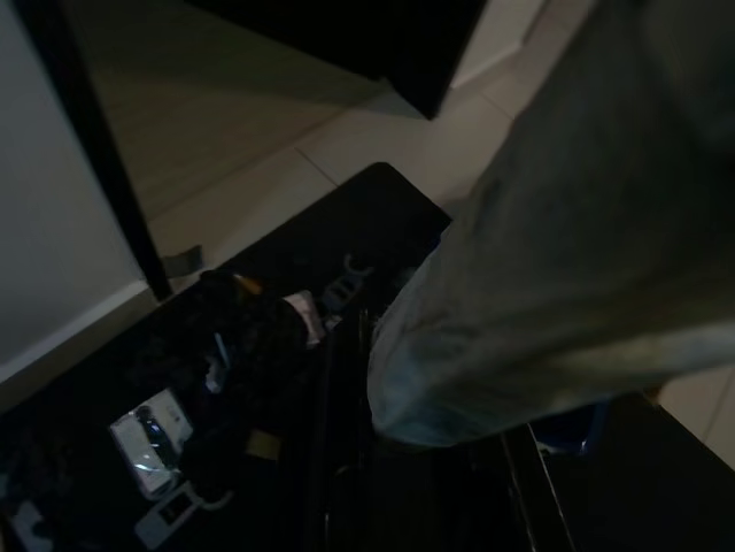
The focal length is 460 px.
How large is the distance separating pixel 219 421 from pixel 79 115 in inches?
19.02

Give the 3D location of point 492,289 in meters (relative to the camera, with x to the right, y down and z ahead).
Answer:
(0.013, 0.002, 0.050)

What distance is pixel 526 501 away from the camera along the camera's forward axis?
0.065m

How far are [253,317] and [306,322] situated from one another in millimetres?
113

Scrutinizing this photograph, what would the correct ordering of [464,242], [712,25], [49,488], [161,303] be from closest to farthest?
[712,25]
[464,242]
[49,488]
[161,303]

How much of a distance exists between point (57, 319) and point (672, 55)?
2.750 ft

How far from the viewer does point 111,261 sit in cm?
69.2

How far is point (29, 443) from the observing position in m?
0.711

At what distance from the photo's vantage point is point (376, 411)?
0.071 meters

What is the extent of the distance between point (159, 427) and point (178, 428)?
0.031 metres

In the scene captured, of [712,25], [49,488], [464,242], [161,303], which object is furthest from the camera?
[161,303]

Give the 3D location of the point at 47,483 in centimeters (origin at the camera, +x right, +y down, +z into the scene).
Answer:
(-48.8, 31.9, 69.8)

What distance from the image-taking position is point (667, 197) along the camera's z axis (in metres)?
0.036

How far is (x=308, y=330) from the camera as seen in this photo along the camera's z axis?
830 millimetres

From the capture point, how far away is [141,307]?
32.23 inches

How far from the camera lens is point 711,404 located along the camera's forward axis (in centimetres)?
96.7

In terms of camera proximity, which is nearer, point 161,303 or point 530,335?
point 530,335

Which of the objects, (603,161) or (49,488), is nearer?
(603,161)

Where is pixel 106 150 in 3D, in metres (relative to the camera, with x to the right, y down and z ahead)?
(-0.296, -0.140, 0.520)

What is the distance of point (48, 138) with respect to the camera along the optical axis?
44.9cm

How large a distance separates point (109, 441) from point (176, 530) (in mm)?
180

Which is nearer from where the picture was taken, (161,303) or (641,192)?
(641,192)

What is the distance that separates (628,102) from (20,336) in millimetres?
830
